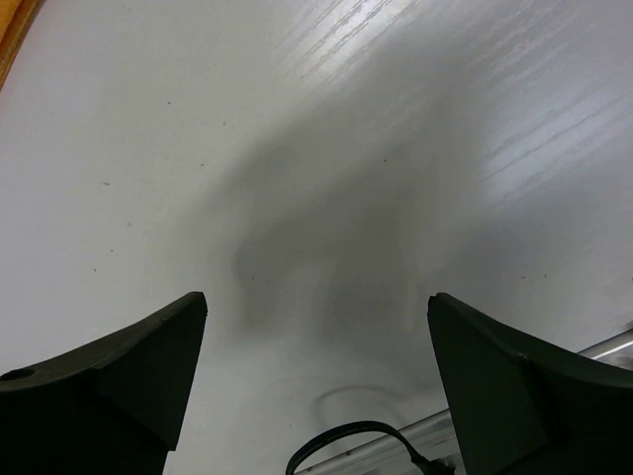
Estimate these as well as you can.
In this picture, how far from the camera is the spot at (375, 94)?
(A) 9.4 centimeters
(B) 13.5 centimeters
(B) 13.5 centimeters
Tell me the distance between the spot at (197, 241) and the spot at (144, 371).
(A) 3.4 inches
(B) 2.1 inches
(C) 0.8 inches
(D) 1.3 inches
(A) 3.4 inches
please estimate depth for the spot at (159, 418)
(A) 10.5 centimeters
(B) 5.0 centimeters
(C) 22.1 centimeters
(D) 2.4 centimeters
(A) 10.5 centimeters
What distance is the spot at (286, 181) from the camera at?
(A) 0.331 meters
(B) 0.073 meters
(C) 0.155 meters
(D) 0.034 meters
(C) 0.155 meters
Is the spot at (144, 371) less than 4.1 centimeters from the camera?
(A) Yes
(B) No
(B) No
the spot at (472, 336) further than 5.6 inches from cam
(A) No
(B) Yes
(A) No
